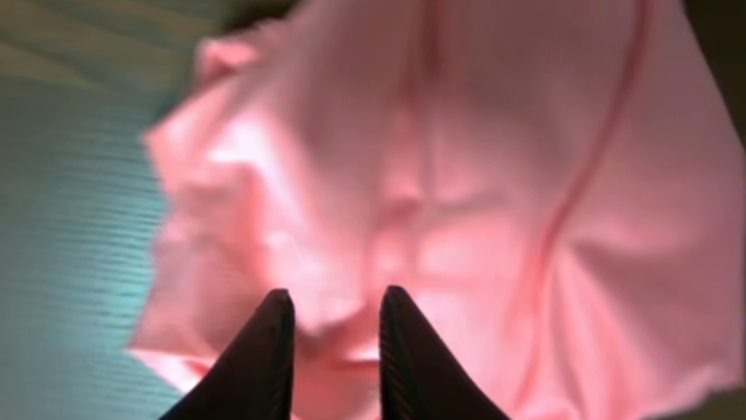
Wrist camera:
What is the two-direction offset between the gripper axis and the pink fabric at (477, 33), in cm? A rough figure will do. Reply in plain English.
Go 4 cm to the right and 4 cm up.

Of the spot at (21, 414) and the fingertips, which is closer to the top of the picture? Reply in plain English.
The fingertips are nearer the top of the picture than the spot at (21, 414).

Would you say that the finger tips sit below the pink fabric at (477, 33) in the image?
Yes.

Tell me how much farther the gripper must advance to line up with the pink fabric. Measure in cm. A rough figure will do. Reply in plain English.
The pink fabric: 8 cm.

